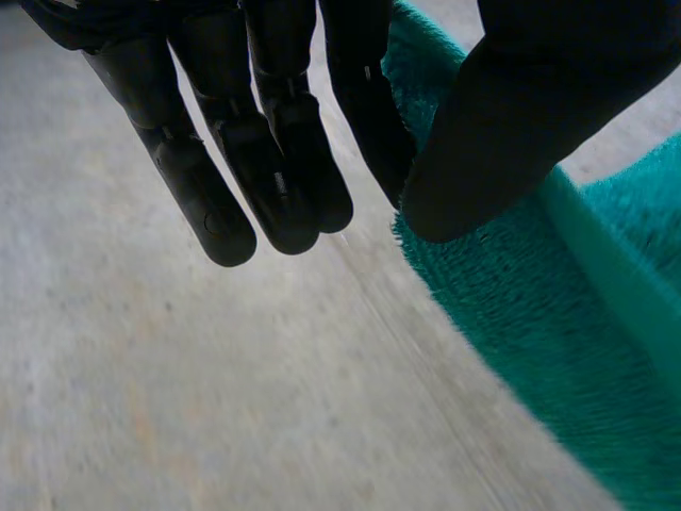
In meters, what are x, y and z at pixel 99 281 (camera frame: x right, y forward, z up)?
(-0.367, 0.629, -0.034)

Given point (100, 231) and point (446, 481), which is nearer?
point (446, 481)

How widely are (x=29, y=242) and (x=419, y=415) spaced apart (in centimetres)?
65.9

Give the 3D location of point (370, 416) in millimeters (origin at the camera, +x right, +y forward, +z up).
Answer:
(36, 520, -197)

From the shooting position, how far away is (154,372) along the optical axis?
553mm

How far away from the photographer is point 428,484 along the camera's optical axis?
0.478 meters

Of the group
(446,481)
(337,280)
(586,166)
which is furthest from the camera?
(586,166)

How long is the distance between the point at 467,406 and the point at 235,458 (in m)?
0.291

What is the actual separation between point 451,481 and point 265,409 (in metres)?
0.238

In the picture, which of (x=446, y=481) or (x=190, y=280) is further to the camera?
(x=190, y=280)

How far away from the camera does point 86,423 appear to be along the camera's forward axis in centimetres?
51.9

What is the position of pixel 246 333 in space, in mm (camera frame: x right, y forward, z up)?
(-132, 581, -104)

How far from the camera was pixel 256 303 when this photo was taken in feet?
1.987

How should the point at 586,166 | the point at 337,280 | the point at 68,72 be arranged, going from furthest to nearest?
the point at 68,72 → the point at 586,166 → the point at 337,280

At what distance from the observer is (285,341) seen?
0.575 metres

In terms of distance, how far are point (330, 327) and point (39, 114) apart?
752mm

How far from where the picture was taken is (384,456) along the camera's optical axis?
495 mm

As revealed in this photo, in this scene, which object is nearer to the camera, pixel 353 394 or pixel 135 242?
pixel 353 394

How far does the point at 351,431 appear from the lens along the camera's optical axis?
510 millimetres

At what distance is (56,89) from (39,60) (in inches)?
5.25

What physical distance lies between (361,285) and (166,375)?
0.961 ft

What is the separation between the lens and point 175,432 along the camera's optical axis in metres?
0.512

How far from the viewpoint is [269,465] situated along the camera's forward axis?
0.490 m
